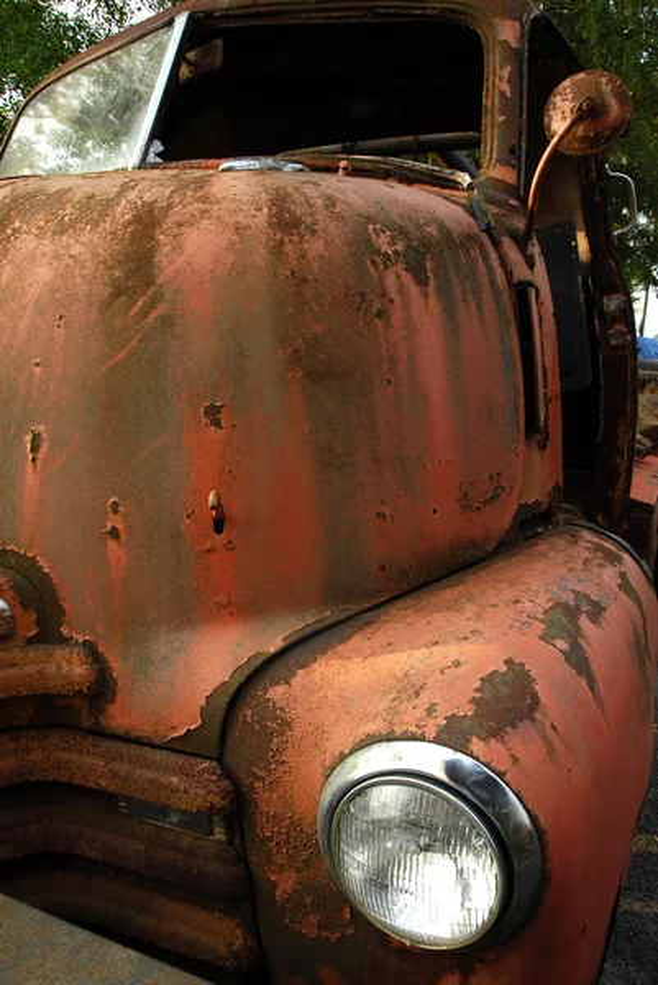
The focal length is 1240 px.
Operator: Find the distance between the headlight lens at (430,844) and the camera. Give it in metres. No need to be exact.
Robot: 1.1 m
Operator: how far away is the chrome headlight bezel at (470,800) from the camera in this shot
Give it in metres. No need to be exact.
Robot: 1.0 m
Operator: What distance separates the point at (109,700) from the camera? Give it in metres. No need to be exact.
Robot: 1.2 m
